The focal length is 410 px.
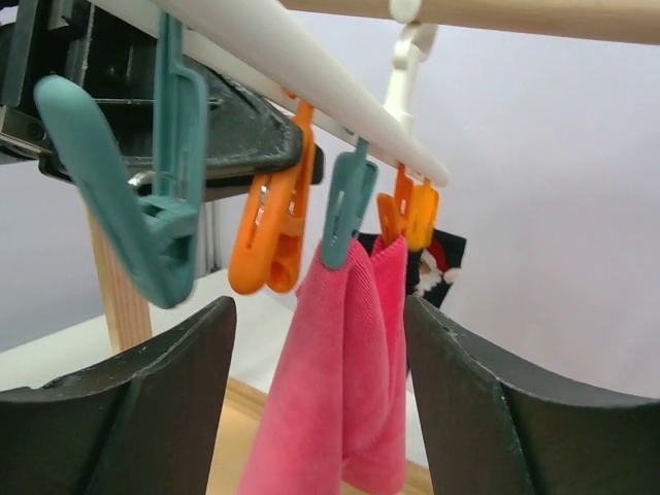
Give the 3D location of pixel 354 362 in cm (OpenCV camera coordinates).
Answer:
(1.5, 6.9, 24.9)

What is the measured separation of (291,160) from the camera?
0.425 ft

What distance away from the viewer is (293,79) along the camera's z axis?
10.8cm

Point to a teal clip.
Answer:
(348, 206)

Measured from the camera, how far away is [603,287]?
46.0cm

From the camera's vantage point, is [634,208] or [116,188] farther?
[634,208]

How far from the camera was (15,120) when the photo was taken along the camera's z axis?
133mm

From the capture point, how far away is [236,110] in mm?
134

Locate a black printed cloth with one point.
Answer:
[438, 263]

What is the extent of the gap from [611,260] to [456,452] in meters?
0.46

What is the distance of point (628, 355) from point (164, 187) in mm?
546

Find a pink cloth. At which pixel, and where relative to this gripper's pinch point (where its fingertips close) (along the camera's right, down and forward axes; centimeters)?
(351, 383), offset (1.7, 6.4, 10.7)

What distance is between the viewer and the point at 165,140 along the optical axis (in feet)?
0.34

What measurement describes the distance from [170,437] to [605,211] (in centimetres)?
49.7

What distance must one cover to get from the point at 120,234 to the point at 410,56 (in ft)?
0.64

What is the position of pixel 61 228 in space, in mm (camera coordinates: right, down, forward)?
(-495, -41, 737)

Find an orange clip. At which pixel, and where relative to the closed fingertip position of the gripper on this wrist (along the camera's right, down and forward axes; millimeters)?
(273, 232), offset (-15, -26, -16)

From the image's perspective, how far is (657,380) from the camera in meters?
0.45

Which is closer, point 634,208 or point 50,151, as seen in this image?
point 50,151

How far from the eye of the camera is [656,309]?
0.43 meters

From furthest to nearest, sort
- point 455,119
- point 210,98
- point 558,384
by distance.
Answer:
1. point 455,119
2. point 210,98
3. point 558,384
